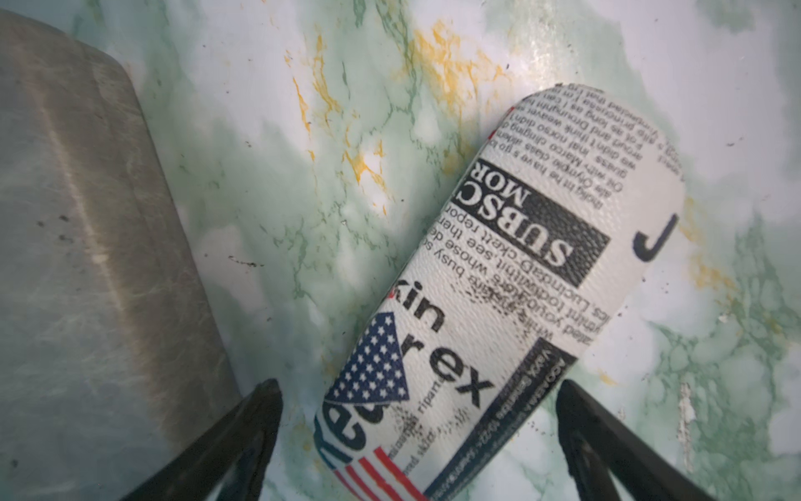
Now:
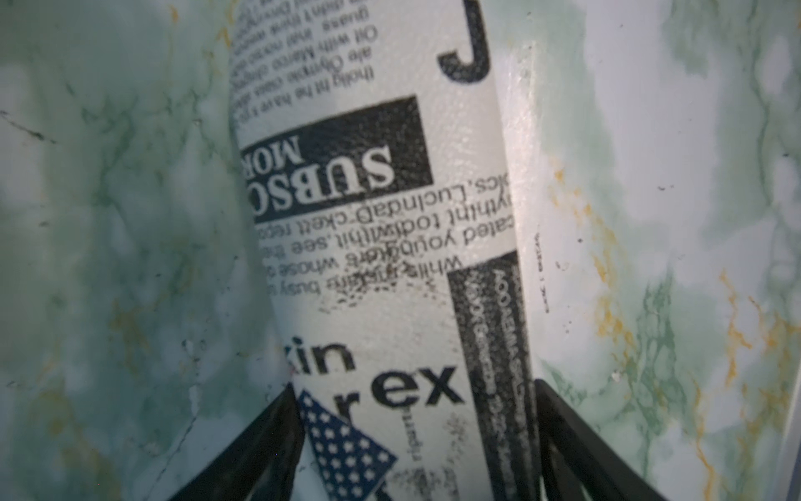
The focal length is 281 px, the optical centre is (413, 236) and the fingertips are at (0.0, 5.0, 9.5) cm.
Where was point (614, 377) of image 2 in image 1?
[722, 319]
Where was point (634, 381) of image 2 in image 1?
[743, 318]
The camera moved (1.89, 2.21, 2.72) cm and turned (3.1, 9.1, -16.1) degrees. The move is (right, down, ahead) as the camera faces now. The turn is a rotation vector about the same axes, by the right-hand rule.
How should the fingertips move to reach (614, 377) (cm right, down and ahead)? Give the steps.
Match in image 1: (722, 319)
Lens distortion: small, but non-square pixels can throw off triangulation
Estimated depth ≈ 11.0 cm
Right of the camera ≈ 7.9 cm
Down from the camera ≈ 5.2 cm
From the fingertips = (right, down, depth) - fingertips = (7.9, 5.2, 11.0) - (0.0, 5.0, 9.5) = (7.9, 0.2, 1.5) cm
Would the fingertips close on that exact spot? no
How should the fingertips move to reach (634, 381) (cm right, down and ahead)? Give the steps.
Match in image 1: (743, 318)
Lens distortion: small, but non-square pixels can throw off triangulation
Estimated depth ≈ 11.2 cm
Right of the camera ≈ 8.8 cm
Down from the camera ≈ 5.5 cm
From the fingertips = (right, down, depth) - fingertips = (8.8, 5.5, 11.2) - (0.0, 5.0, 9.5) = (8.8, 0.5, 1.7) cm
Would the fingertips close on that exact spot? no
